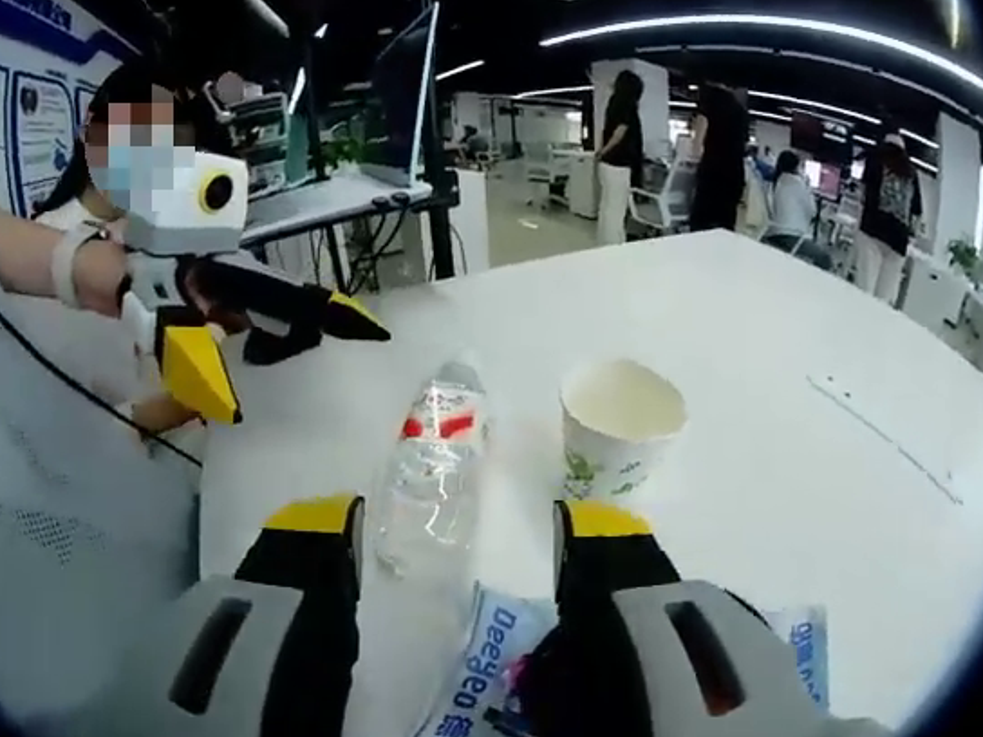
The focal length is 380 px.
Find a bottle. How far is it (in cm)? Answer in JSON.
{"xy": [425, 508], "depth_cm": 17.4}
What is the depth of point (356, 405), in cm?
32.5
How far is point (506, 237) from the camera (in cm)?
337.3
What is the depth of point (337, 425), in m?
0.302
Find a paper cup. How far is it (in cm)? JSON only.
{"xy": [626, 416], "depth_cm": 20.2}
